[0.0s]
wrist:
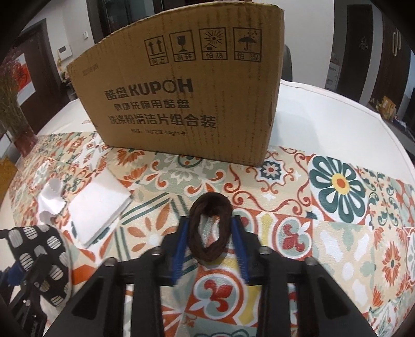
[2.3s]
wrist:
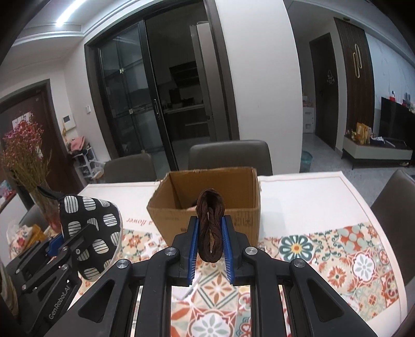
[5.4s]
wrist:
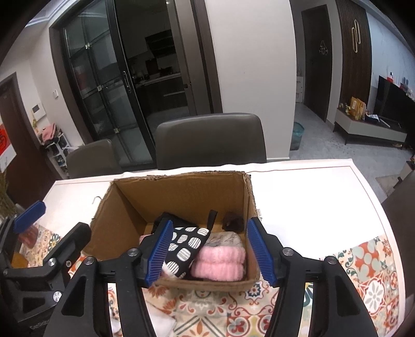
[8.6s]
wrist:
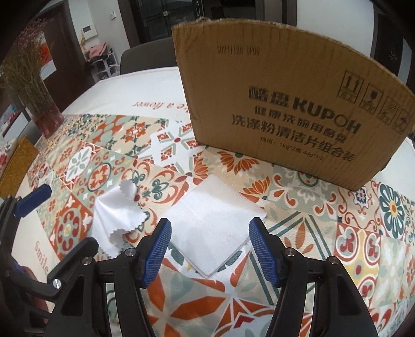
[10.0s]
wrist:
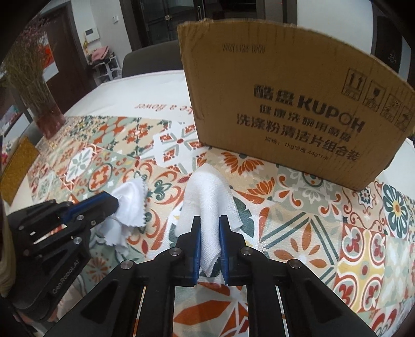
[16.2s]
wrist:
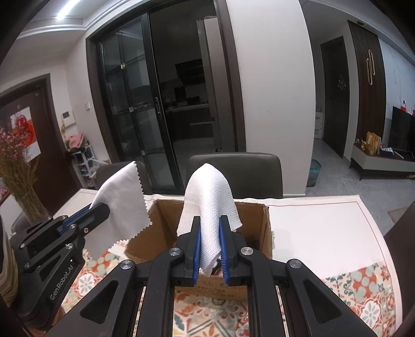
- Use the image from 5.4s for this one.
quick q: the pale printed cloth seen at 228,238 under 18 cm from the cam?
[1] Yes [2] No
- [2]
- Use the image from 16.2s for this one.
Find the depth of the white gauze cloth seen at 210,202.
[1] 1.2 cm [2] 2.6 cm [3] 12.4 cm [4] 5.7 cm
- [3]
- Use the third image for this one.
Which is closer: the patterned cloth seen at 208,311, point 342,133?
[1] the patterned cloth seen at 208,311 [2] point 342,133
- [1]
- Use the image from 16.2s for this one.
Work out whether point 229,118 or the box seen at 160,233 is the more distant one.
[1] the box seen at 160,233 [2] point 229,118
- [2]
